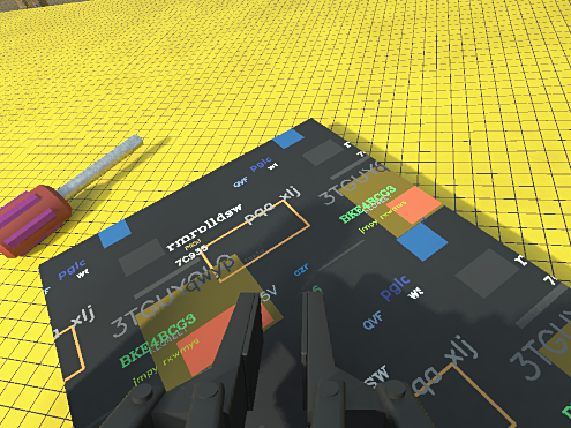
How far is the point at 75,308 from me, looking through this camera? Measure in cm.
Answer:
~18.2 centimeters
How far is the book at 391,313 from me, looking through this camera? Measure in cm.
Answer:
~14.7 centimeters
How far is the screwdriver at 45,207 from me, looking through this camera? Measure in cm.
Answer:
~23.8 centimeters
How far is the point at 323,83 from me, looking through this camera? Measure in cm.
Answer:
~31.1 centimeters
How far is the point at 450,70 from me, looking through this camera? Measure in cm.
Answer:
~28.7 centimeters
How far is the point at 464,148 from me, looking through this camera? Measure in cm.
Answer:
~22.6 centimeters
